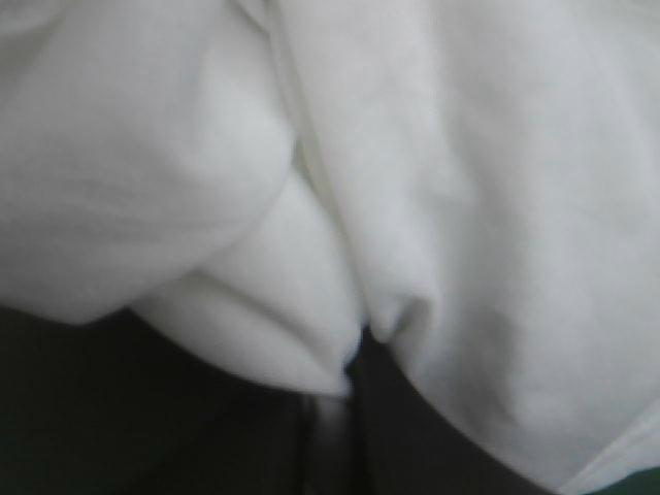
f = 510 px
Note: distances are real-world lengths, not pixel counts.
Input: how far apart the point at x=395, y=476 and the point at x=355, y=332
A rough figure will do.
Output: 37 mm
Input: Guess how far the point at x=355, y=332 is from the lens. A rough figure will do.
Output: 98 mm
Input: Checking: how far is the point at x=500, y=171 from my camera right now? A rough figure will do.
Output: 98 mm
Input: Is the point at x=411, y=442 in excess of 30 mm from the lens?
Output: yes
